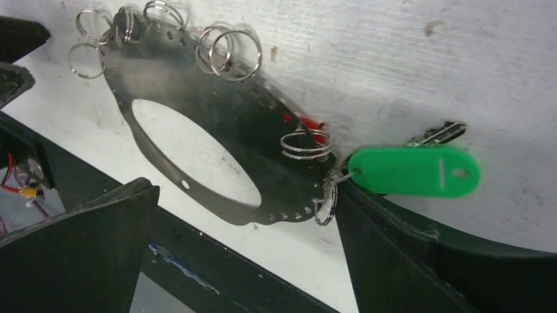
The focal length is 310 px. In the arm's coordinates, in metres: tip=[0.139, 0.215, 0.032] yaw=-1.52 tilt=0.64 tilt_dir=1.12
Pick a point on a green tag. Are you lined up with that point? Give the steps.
Green tag: at (435, 171)
Going straight down, the gripper lands at: (269, 157)
Error right in the image ≈ 0.074 m
Error up in the image ≈ 0.022 m, after correcting for the viewing angle (in raw pixels, the point is below the landing spot)
Image right, in the arm's axes = (cos(yaw), sin(yaw)) = (cos(-1.52), sin(-1.52)) = (0.051, -0.999)
Image up, in the arm's axes = (-sin(yaw), cos(yaw)) = (0.999, 0.051)
Move = error right · image right + error up · image up = 0.074 · (0.051, -0.999) + 0.022 · (0.999, 0.051) = (0.026, -0.073) m
New position = tip + move = (0.139, 0.215) + (0.026, -0.073) = (0.165, 0.142) m
Length of the move = √(0.026² + (-0.073)²) = 0.077 m
Lined up (within 0.02 m)? 0.077 ≥ 0.02, so no
